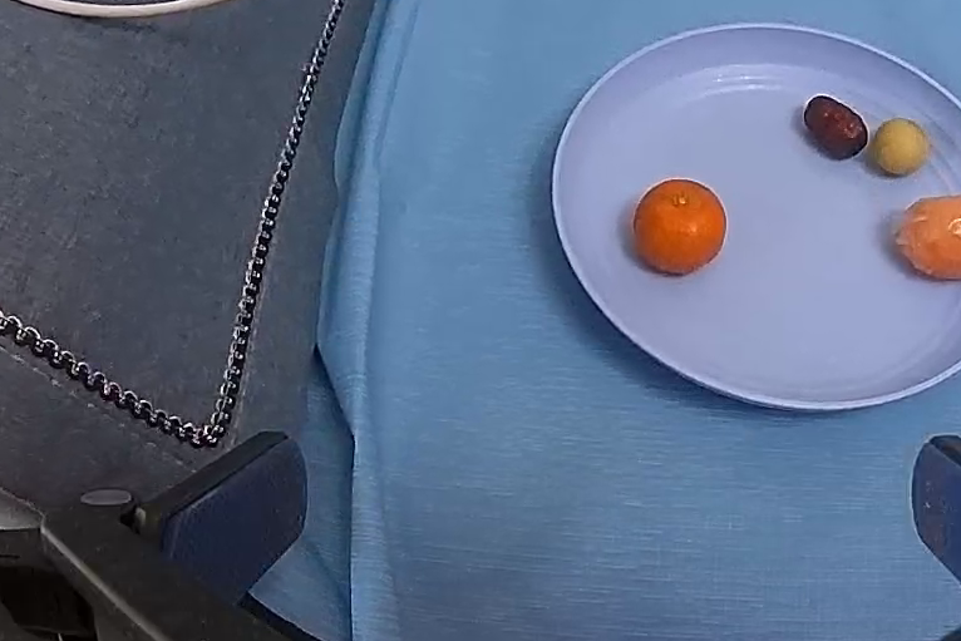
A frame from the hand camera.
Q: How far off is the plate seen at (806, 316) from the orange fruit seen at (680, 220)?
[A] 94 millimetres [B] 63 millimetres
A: [B]
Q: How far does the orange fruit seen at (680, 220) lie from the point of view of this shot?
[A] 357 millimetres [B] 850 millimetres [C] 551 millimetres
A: [A]
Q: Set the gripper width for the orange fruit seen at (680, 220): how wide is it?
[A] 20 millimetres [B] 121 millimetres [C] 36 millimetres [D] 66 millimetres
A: [C]
